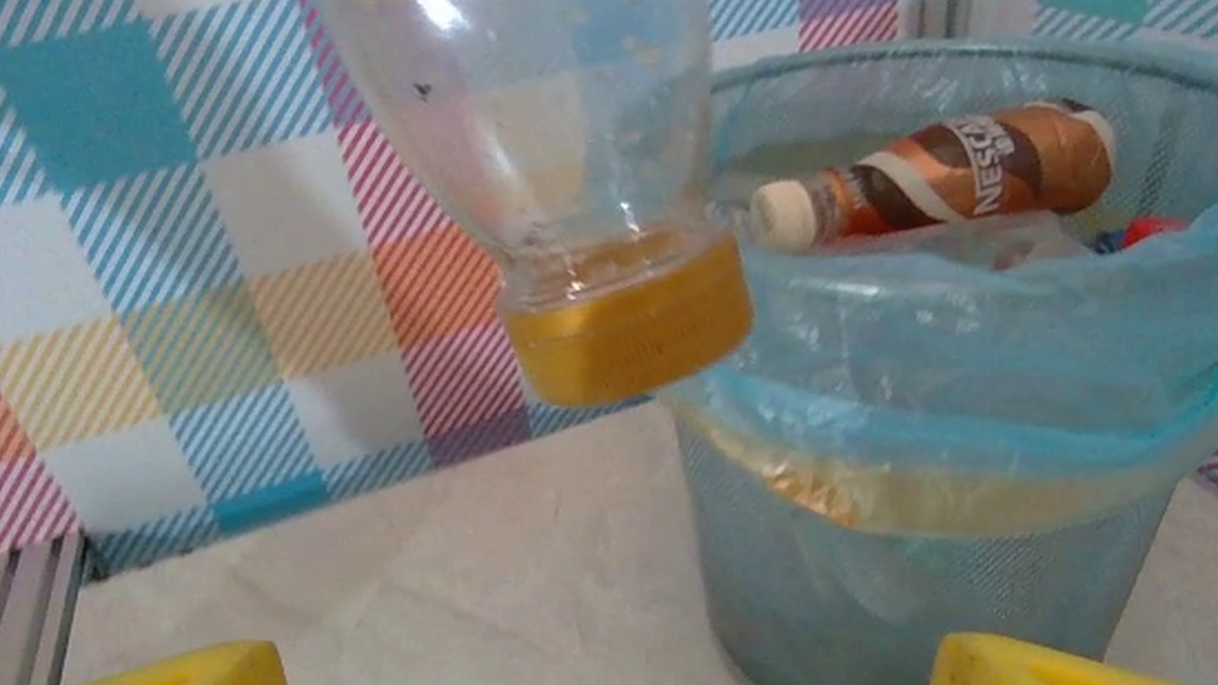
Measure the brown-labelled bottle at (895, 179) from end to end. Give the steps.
True span ≈ 16.8 cm
Edges: (750, 200), (1113, 150)
Span in pixels = √((1113 - 750)² + (200 - 150)²) = 366 px
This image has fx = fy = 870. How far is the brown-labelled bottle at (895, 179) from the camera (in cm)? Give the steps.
Depth = focal length · true span / span in pixels = 870 · 16.8 / 366 = 39.9 cm
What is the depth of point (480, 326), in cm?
68.3
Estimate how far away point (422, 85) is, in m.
0.117
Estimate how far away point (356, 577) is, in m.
0.575
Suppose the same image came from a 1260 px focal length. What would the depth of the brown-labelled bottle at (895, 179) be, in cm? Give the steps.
Depth = focal length · true span / span in pixels = 1260 · 16.8 / 366 = 57.8 cm
